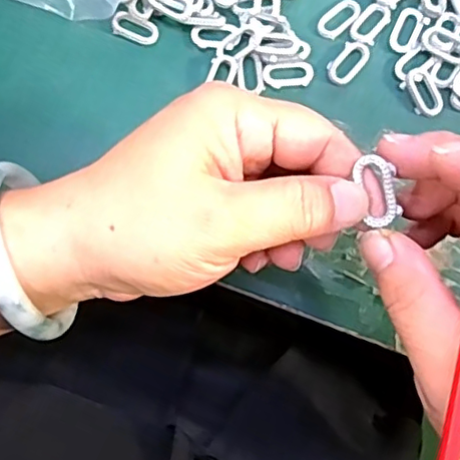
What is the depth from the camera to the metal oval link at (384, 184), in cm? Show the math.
Opposite edges: (369, 153), (383, 229)
Real size across the line of sight ~ 2.6 cm
Size in the image = sqrt((383 - 369)**2 + (229 - 153)**2) = 77 px
Focal length ~ 600 px
Depth = focal length * real size / size in the image = 600 * 2.6 / 77 = 20.3 cm
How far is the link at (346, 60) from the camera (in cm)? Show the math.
Opposite edges: (364, 43), (332, 83)
Real size across the line of sight ~ 2.6 cm
Size in the image = sqrt((364 - 332)**2 + (83 - 43)**2) = 51 px
Depth = focal length * real size / size in the image = 600 * 2.6 / 51 = 30.6 cm
